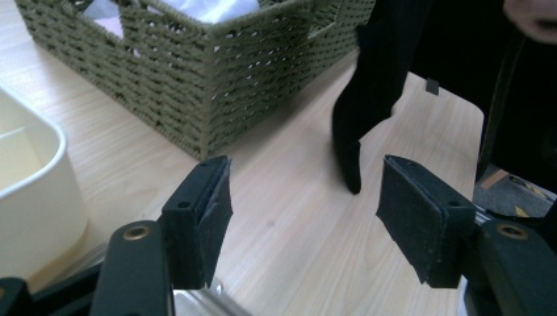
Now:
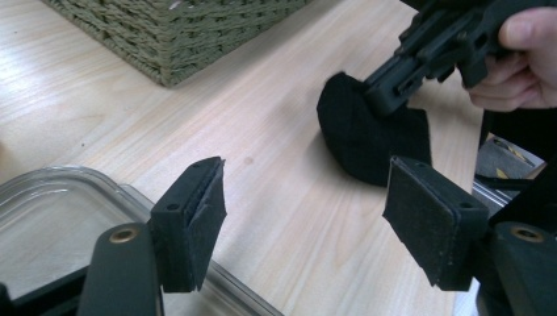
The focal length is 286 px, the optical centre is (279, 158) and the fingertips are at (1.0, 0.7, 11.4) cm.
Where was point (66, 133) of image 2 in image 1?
[131, 206]
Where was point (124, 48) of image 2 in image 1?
[171, 132]
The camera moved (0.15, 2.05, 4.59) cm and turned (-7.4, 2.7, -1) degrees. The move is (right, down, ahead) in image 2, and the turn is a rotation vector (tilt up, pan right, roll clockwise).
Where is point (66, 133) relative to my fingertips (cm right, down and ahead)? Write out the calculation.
Same point in image 1: (131, 206)
Lens distortion: small
Corrected for the turn = (131, 206) rotated by (7.4, -2.7, 1) degrees = (115, 167)
Disparity in x = 115 - 66 = 49 px
Pixels from centre = 115 - 279 = -164 px
Depth = (focal length * move right - pixels from centre * move ahead) / disparity = (286 * 0.15 - (-164) * 4.59) / 49 = (42.9 - (-752.76)) / 49 = 795.66 / 49 = 16.2 cm
Right of the camera = (x - centre x) * depth / focal length = (66 - 279) * 16.2 / 286 = -12.1 cm
Down from the camera = (y - centre y) * depth / focal length = (133 - 158) * 16.2 / 286 = -1.4 cm
Offset = (right, down, depth) - fingertips = (-12.1, -1.4, 16.2) - (1.0, 0.7, 11.4) = (-13.1, -2.1, 4.8) cm
Between the fingers? no
